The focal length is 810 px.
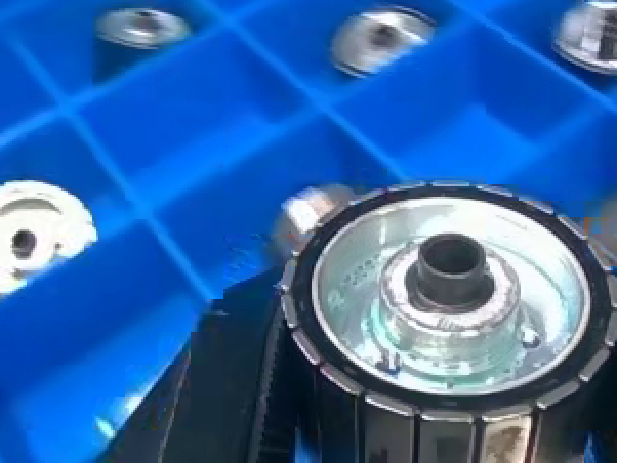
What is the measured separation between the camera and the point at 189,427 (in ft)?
0.223

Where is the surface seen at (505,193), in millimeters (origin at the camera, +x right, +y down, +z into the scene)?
(23, -5, 95)

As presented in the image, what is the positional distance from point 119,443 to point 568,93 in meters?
0.175

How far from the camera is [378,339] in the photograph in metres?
0.083

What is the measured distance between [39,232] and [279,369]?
0.151 metres

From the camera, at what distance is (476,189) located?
0.096 m

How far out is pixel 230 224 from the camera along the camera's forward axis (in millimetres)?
217

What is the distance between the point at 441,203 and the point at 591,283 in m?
0.020

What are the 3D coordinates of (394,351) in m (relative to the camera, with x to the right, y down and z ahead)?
(0.009, 0.012, 0.081)

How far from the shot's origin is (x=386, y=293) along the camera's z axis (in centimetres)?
8.3

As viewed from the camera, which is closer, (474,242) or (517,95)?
(474,242)

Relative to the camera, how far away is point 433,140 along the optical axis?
241mm

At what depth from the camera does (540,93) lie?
221 mm

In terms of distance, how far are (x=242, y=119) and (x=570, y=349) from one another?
0.183m

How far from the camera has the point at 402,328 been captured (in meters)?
0.080

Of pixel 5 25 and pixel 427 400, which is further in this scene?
pixel 5 25

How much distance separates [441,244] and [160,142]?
0.172 metres

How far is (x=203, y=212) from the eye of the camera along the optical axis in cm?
21.1

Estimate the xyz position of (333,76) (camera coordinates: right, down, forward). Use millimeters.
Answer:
(8, -49, 257)

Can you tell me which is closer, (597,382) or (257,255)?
(597,382)

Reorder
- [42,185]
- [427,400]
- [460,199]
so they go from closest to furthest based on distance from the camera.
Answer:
1. [427,400]
2. [460,199]
3. [42,185]

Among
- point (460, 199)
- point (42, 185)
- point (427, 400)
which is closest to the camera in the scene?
point (427, 400)

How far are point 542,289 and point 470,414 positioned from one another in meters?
0.019
